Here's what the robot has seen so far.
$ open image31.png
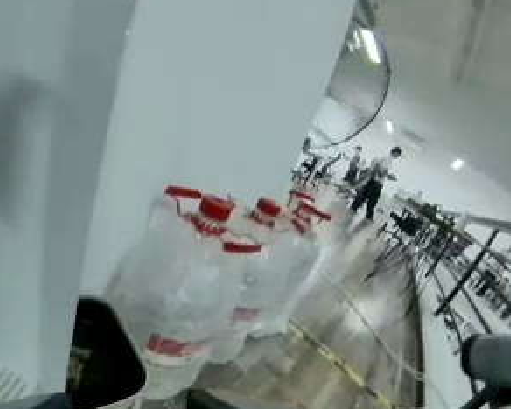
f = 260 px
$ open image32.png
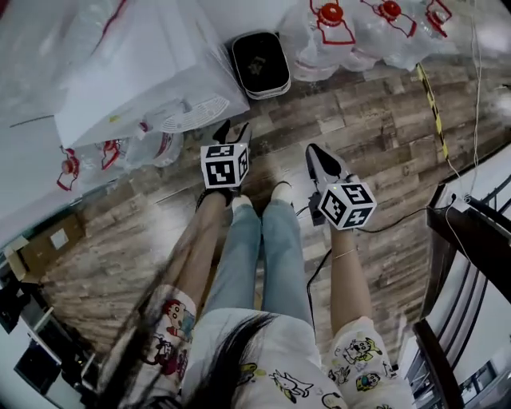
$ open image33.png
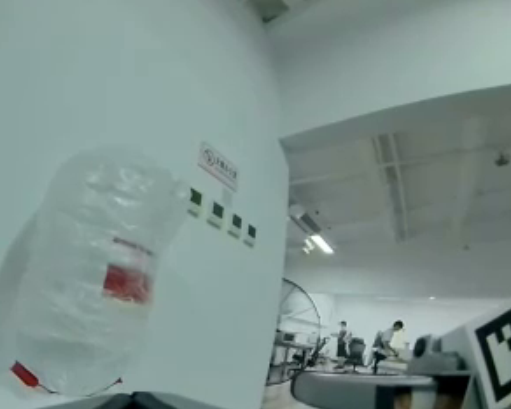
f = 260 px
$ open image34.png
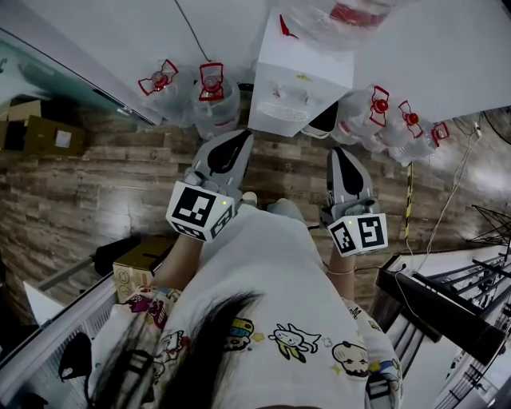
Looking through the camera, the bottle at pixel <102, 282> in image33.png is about 345 mm away.
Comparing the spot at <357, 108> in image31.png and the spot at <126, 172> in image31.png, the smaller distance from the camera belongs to the spot at <126, 172> in image31.png.
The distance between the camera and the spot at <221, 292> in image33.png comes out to 1033 mm.
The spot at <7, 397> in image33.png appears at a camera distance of 218 mm.
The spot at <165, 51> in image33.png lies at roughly 1009 mm from the camera.
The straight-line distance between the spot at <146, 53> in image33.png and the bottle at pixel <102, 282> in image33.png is 905 mm.
